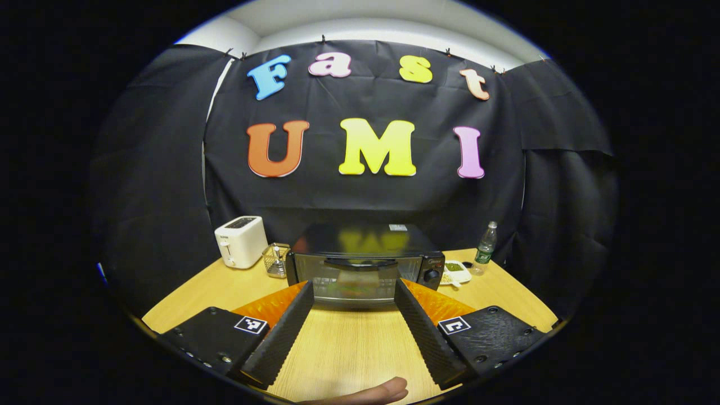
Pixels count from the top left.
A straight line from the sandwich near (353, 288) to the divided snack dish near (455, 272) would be 0.349 m long.
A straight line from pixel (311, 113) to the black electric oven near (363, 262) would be 0.745 m long.
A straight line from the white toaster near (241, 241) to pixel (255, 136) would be 0.551 m long.
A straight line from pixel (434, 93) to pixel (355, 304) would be 1.068 m long.
